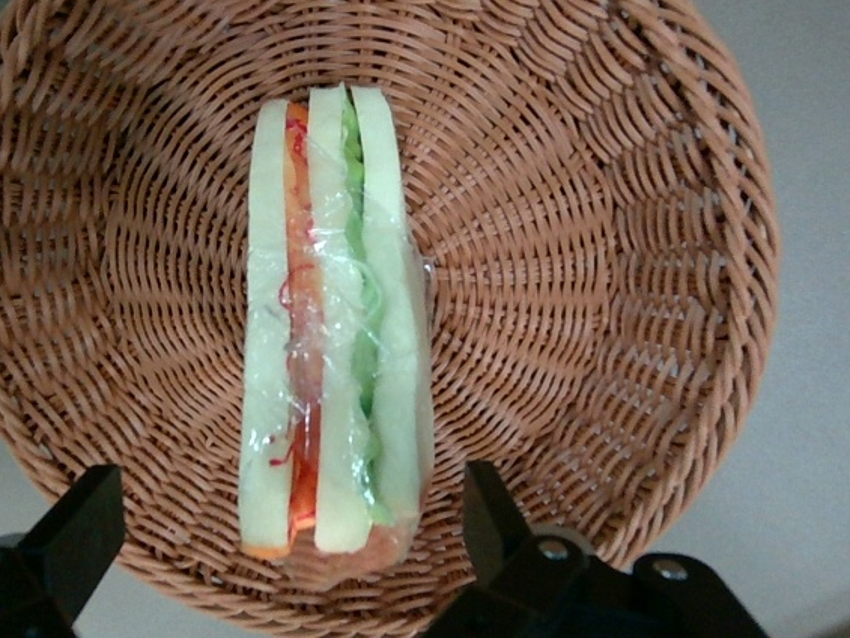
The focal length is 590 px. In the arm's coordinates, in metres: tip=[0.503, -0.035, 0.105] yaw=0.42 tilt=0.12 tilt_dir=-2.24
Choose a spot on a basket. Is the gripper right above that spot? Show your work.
Basket: at (608, 218)
Spot straight below the gripper: (329, 471)
Error right in the image ~ 0.097 m
Error up in the image ~ 0.061 m
Image right, in the arm's axes = (cos(yaw), sin(yaw)) = (cos(0.42), sin(0.42)) = (0.913, 0.408)
Image up, in the arm's axes = (-sin(yaw), cos(yaw)) = (-0.408, 0.913)
Move = error right * image right + error up * image up = 0.097 * (0.913, 0.408) + 0.061 * (-0.408, 0.913) = (0.064, 0.095) m
New position = tip + move = (0.503, -0.035) + (0.064, 0.095) = (0.567, 0.060) m
Length of the move = sqrt(0.064**2 + 0.095**2) = 0.115 m
Lined up (within 0.02 m)? 0.115 >= 0.02, so no
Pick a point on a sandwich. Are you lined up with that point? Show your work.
Sandwich: at (333, 367)
Spot straight below the gripper: (329, 471)
Error right in the image ~ 0.002 m
Error up in the image ~ 0.032 m
Image right, in the arm's axes = (cos(yaw), sin(yaw)) = (cos(0.42), sin(0.42)) = (0.913, 0.408)
Image up, in the arm's axes = (-sin(yaw), cos(yaw)) = (-0.408, 0.913)
Move = error right * image right + error up * image up = 0.002 * (0.913, 0.408) + 0.032 * (-0.408, 0.913) = (-0.011, 0.030) m
New position = tip + move = (0.503, -0.035) + (-0.011, 0.030) = (0.492, -0.005) m
Length of the move = sqrt((-0.011)**2 + 0.030**2) = 0.032 m
Lined up (within 0.02 m)? 0.032 >= 0.02, so no
